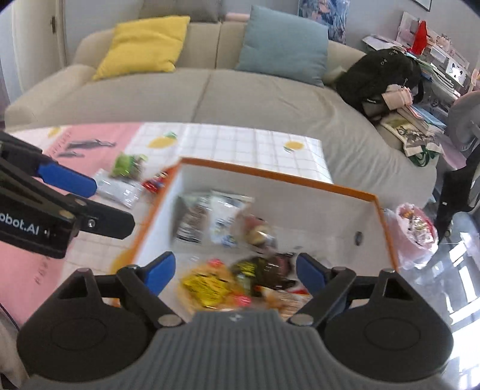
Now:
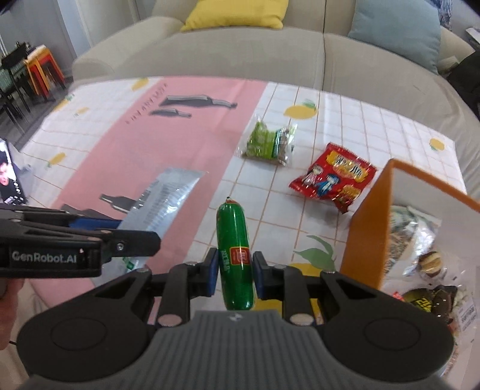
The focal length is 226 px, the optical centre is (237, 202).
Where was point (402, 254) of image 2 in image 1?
[201, 225]
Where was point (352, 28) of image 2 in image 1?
[239, 61]
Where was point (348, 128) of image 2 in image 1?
[198, 148]
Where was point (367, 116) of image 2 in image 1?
[221, 136]
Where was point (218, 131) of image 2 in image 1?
[99, 165]
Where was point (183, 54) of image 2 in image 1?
[88, 103]
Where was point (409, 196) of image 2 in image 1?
[209, 183]
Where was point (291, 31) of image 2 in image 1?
[181, 73]
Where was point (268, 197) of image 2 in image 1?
[124, 205]
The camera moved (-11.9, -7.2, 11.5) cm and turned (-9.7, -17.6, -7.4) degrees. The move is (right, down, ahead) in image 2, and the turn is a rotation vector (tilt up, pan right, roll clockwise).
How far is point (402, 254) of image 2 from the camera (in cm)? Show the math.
In image 1: (201, 225)
Lens distortion: too large to triangulate
Depth by eye ≈ 17.4 cm
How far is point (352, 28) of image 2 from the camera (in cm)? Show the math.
In image 1: (239, 61)
Lens distortion: too large to triangulate
Depth by eye ≈ 64.9 cm
